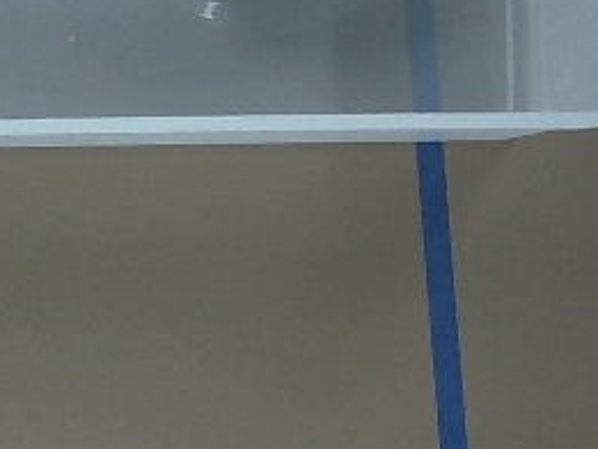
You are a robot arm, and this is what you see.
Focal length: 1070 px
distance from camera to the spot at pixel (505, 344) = 38.8 cm
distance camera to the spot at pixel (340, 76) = 39.3 cm
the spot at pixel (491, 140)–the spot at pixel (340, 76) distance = 6.0 cm
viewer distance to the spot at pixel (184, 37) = 39.5 cm
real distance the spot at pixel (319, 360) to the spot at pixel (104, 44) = 14.2 cm
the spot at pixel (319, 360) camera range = 38.9 cm
